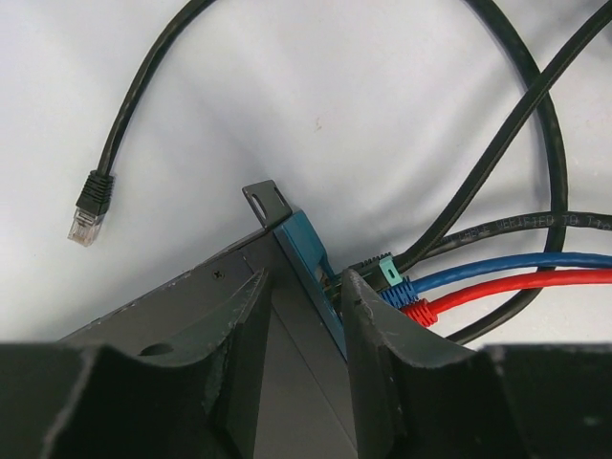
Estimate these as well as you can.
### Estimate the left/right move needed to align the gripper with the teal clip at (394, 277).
3.7cm right.

